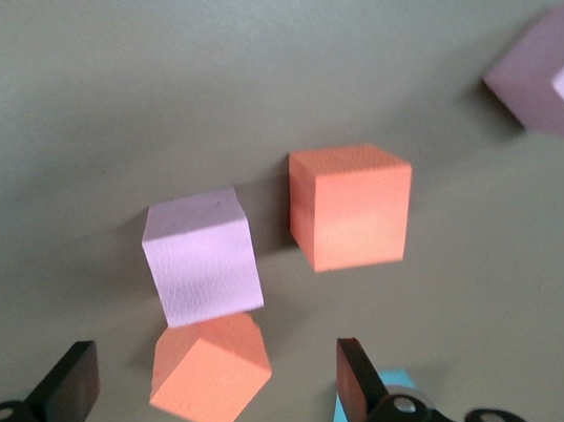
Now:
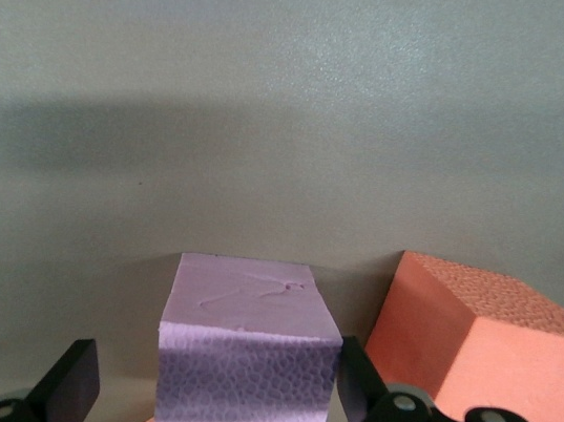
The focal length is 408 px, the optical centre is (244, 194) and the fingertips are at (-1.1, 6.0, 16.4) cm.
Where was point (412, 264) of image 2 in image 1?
[292, 159]
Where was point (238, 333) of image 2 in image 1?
[187, 234]
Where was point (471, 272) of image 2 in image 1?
[332, 150]
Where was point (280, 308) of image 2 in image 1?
[211, 214]
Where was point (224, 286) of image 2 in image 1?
[177, 214]
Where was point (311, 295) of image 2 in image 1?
[232, 202]
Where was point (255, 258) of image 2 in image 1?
[196, 193]
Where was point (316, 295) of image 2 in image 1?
[235, 201]
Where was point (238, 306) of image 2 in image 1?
[186, 221]
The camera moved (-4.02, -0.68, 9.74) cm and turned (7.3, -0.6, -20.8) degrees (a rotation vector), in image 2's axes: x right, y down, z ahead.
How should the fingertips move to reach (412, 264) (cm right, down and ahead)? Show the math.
Same point in image 1: (292, 159)
Lens distortion: small
Corrected for the turn = (292, 159) rotated by (-7.3, 0.6, 20.8) degrees = (296, 230)
Disparity in x = 296 - 412 = -116 px
Pixels from centre = 296 - 244 = 52 px
Depth = (focal length * move right - pixels from centre * move ahead) / disparity = (408 * (-4.02) - 52 * 9.74) / (-116) = (-1640.16 - 506.48) / (-116) = -2146.64 / (-116) = 18.5 cm
Right of the camera = (x - centre x) * depth / focal length = (412 - 244) * 18.5 / 408 = 7.6 cm
Down from the camera = (y - centre y) * depth / focal length = (264 - 194) * 18.5 / 408 = 3.2 cm
Offset = (right, down, depth) - fingertips = (7.6, 3.2, 18.5) - (-1.1, 6.0, 16.4) = (8.7, -2.8, 2.1) cm
Between the fingers? no
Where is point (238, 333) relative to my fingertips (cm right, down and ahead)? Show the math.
Same point in image 1: (187, 234)
Lens distortion: small
Corrected for the turn = (187, 234) rotated by (-7.3, 0.6, 20.8) degrees = (170, 263)
Disparity in y = 263 - 333 = -70 px
Pixels from centre = 263 - 194 = 69 px
Depth = (focal length * move down - pixels from centre * move ahead) / disparity = (408 * (-0.68) - 69 * 9.74) / (-70) = (-277.44 - 672.06) / (-70) = -949.5 / (-70) = 13.6 cm
Right of the camera = (x - centre x) * depth / focal length = (238 - 244) * 13.6 / 408 = -0.2 cm
Down from the camera = (y - centre y) * depth / focal length = (333 - 194) * 13.6 / 408 = 4.6 cm
Offset = (right, down, depth) - fingertips = (-0.2, 4.6, 13.6) - (-1.1, 6.0, 16.4) = (0.9, -1.4, -2.8) cm
Between the fingers? maybe
